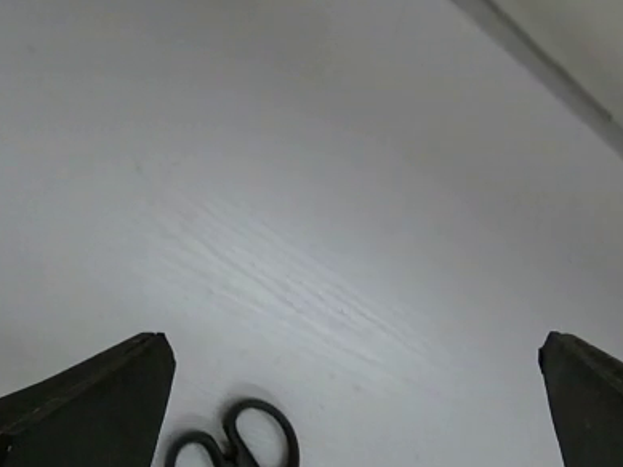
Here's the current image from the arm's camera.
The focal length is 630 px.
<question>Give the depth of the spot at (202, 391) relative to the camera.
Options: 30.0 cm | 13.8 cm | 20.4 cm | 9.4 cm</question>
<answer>30.0 cm</answer>
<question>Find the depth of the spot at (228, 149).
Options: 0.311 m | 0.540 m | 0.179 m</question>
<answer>0.311 m</answer>
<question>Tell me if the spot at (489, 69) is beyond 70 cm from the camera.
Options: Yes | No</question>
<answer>No</answer>
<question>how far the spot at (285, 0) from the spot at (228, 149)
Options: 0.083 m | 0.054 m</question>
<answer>0.083 m</answer>
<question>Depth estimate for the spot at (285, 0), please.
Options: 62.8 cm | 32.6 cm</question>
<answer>32.6 cm</answer>
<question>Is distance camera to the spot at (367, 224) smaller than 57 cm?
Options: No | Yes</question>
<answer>Yes</answer>
